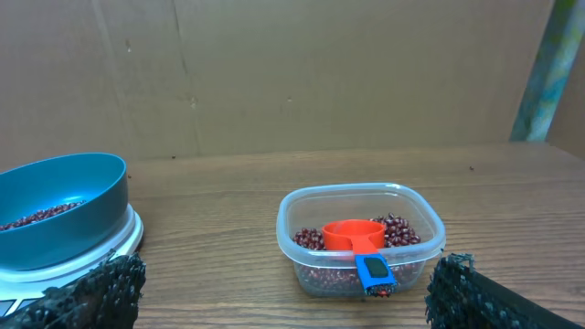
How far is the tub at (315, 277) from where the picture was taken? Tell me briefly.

Roughly 27.6 centimeters from the viewpoint.

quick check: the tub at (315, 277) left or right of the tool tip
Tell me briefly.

Right, no doubt.

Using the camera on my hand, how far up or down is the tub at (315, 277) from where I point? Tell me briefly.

Nudge it 14.0 centimeters down.

